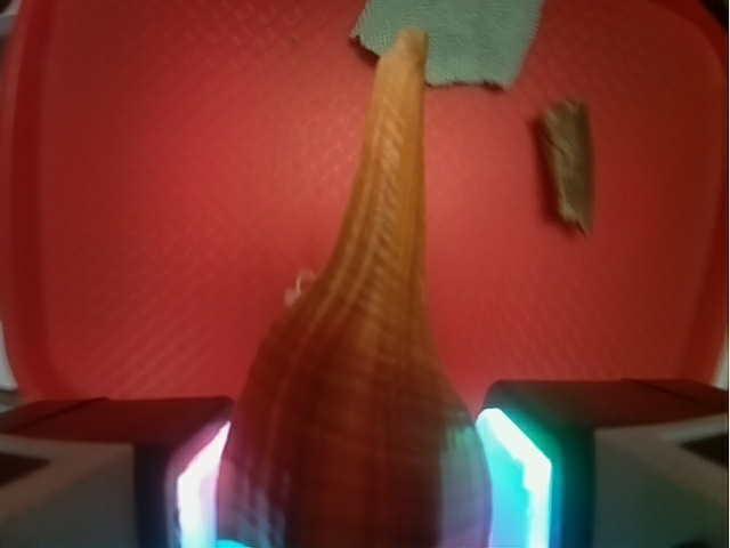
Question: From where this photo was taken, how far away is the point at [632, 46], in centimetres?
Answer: 17.6 cm

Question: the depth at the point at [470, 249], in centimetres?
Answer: 19.3 cm

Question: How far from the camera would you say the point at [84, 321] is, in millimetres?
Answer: 192 mm

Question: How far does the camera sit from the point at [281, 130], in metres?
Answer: 0.178 m

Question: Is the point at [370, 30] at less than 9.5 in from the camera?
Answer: yes

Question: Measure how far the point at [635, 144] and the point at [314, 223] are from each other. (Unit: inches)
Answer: 6.8 in

